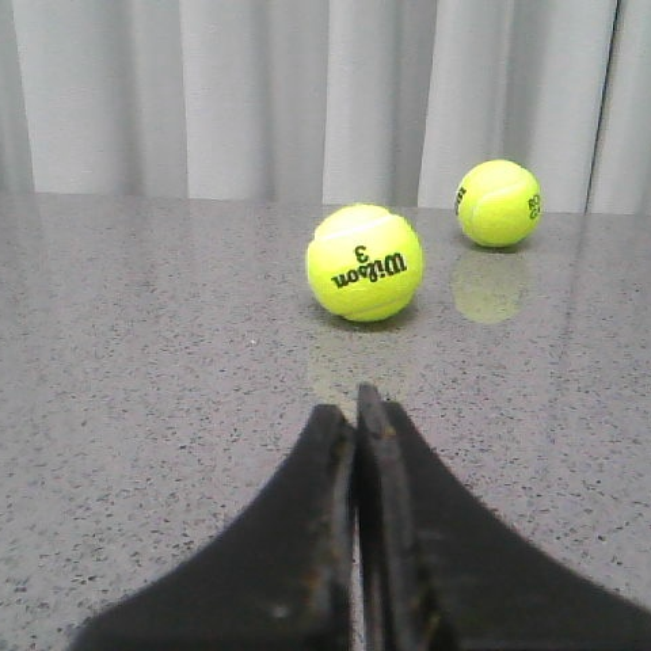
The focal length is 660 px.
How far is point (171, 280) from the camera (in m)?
0.45
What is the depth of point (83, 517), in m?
0.23
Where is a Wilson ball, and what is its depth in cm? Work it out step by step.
Pixel: (366, 261)
Opposite edges: (307, 263), (423, 263)
Span in the image = 423 - 307 = 116 px
Actual span ≈ 6.5 cm
Distance = focal length × actual span / span in the image = 660 × 6.5 / 116 = 37.0 cm
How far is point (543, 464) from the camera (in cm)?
26.4
